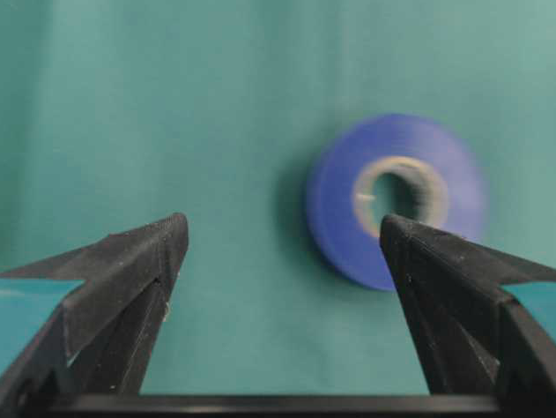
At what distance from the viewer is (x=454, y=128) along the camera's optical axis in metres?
0.262

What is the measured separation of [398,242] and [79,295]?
0.281 ft

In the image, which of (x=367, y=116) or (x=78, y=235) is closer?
(x=78, y=235)

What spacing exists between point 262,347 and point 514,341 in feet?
0.496

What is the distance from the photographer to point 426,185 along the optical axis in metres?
0.241

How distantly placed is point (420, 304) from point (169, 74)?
0.516 ft

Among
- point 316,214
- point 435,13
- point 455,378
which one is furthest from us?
point 435,13

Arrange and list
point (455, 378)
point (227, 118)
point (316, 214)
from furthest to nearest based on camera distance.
point (227, 118) → point (316, 214) → point (455, 378)

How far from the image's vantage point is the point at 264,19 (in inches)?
10.08

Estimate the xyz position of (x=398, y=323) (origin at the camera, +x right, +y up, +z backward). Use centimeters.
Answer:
(5.2, -4.9, -24.2)

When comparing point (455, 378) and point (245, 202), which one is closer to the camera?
point (455, 378)

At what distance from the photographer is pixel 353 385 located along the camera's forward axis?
234 mm

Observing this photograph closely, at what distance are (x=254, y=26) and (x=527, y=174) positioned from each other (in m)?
0.144

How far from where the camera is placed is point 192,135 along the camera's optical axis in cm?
24.1

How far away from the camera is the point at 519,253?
0.256 metres

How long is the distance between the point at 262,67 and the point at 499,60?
0.116 m

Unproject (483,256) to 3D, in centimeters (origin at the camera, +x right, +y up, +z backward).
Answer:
(4.4, -1.0, -12.1)

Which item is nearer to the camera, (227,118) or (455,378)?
(455,378)

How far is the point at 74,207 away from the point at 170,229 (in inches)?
3.80

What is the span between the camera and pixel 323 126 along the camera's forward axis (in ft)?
0.825

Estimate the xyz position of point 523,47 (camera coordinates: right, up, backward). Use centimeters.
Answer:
(12.1, 7.9, -27.5)

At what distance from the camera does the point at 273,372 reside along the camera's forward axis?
230 mm

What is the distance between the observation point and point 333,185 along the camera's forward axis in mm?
228
